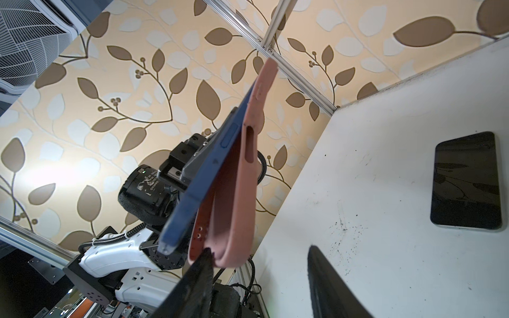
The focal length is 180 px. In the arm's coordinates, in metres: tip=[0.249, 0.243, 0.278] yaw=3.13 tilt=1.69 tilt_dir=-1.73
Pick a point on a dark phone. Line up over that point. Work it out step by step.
Dark phone: at (466, 181)
Spot straight below the gripper: below the picture
Error right in the picture ≈ 0.164 m
Error up in the picture ≈ 0.161 m
Picture right, in the arm's axes = (cos(yaw), sin(yaw)) = (cos(3.13), sin(3.13)) = (-1.000, 0.012)
Picture up, in the arm's axes = (-sin(yaw), cos(yaw)) = (-0.012, -1.000)
Move = error right * picture right + error up * picture up = 0.164 * (-1.000, 0.012) + 0.161 * (-0.012, -1.000) = (-0.166, -0.159) m
Goal = tip + move = (0.249, 0.243) + (-0.166, -0.159) = (0.083, 0.084) m
Distance to move = sqrt((-0.166)^2 + (-0.159)^2) = 0.230 m
Lined up before moving (within 0.02 m)? 0.230 >= 0.02, so no
